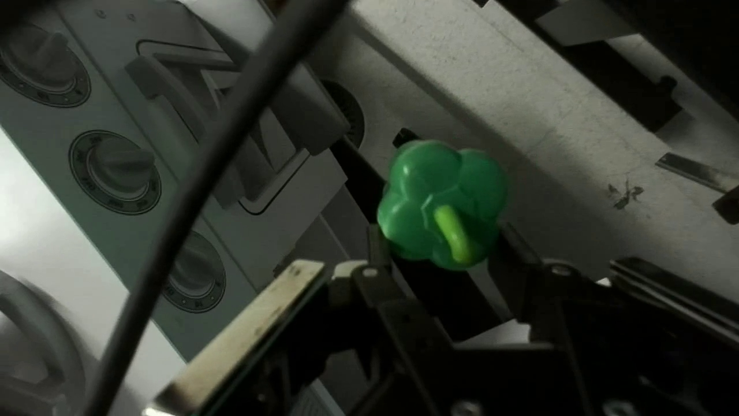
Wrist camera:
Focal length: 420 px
- extra camera distance the spot at (384, 152) compared to the spot at (114, 208) (centimeters): 86.0
- extra camera distance the spot at (627, 174) compared to the pepper at (430, 190) (centimeters): 83.6
- extra camera distance the spot at (612, 137) compared to the spot at (309, 174) (centimeters): 47.6
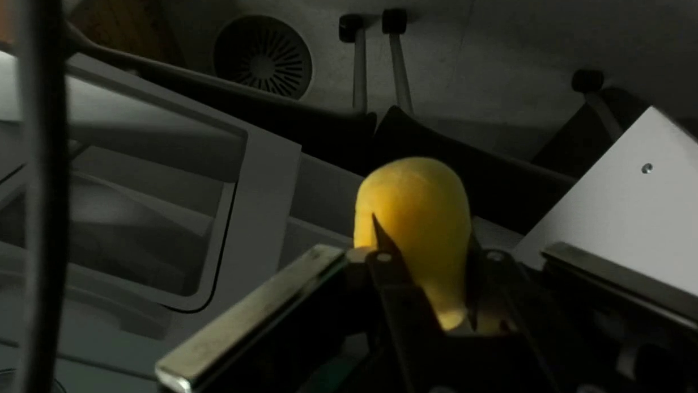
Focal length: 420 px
- extra camera distance the spot at (282, 226) compared to the yellow sponge at (412, 203) (centimeters): 25.6
- extra camera distance the spot at (321, 165) compared to the spot at (288, 302) (centimeters): 37.9
- extra camera distance the spot at (16, 284) compared to the spot at (294, 274) (centimeters): 10.8
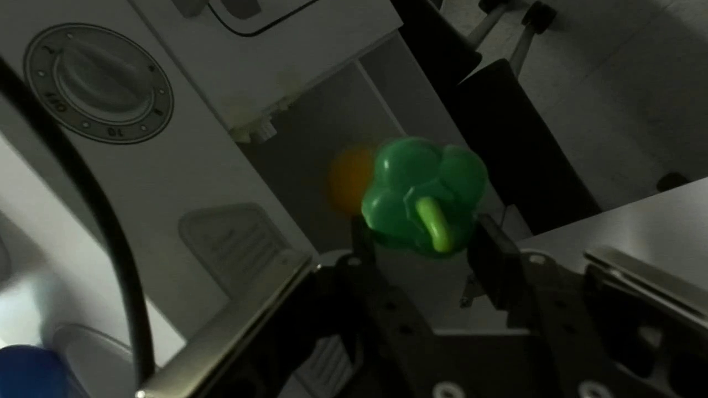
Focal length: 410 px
- extra camera distance the spot at (364, 77) compared to the green toy pepper at (412, 177) (centimeters): 20.6
- extra camera distance the spot at (683, 117) compared to the spot at (350, 56) (centimeters): 45.1
